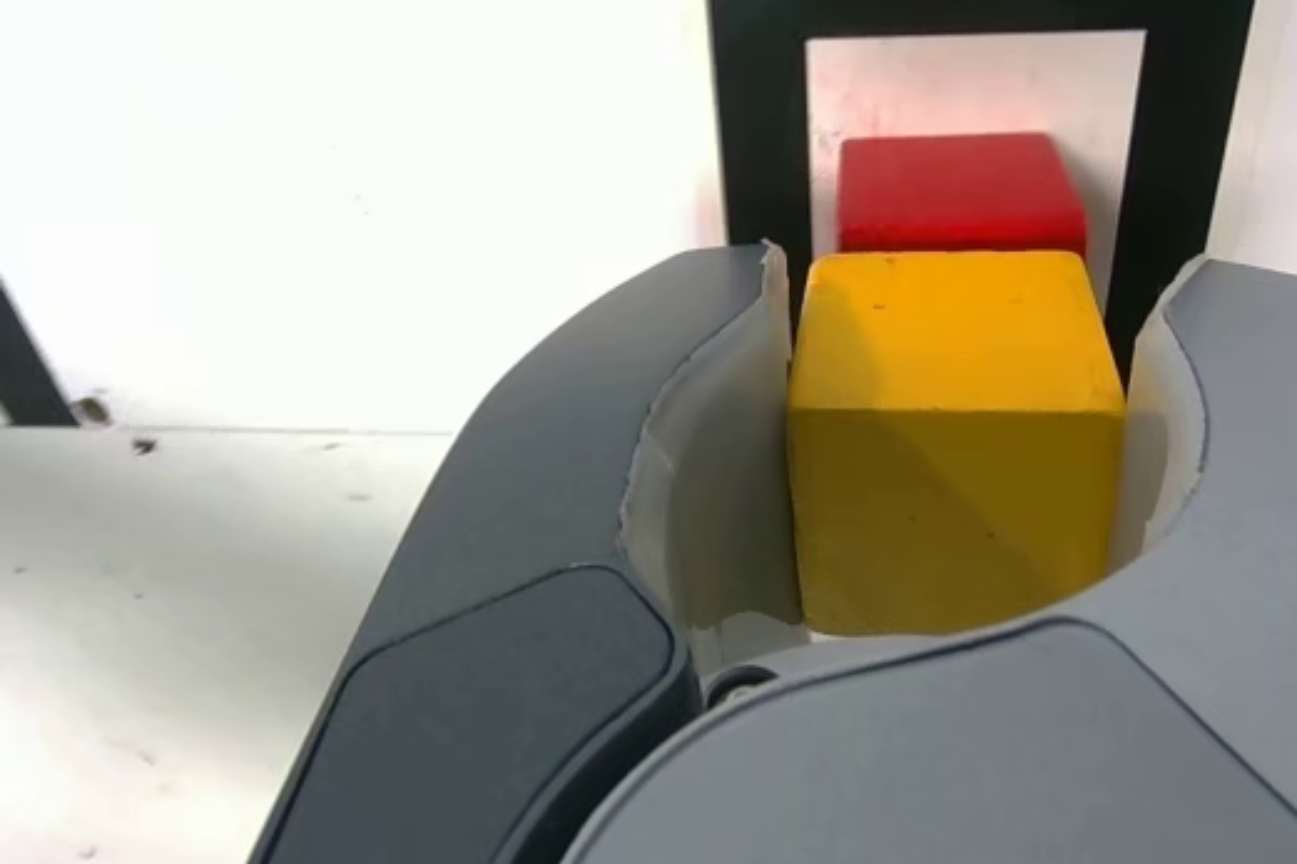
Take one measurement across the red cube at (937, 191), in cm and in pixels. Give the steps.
True size ≈ 3.9 cm
Opposite edges: (840, 189), (1076, 194)
Apparent size = √((1076 - 840)² + (194 - 189)²) = 236 px
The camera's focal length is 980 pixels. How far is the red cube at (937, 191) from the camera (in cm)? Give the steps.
Depth = focal length × true size / apparent size = 980 × 3.9 / 236 = 16.2 cm
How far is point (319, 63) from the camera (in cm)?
19.0
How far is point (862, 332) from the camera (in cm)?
12.9
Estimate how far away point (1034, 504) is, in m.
0.119
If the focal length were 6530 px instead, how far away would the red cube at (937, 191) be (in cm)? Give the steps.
Depth = focal length × true size / apparent size = 6530 × 3.9 / 236 = 107.9 cm
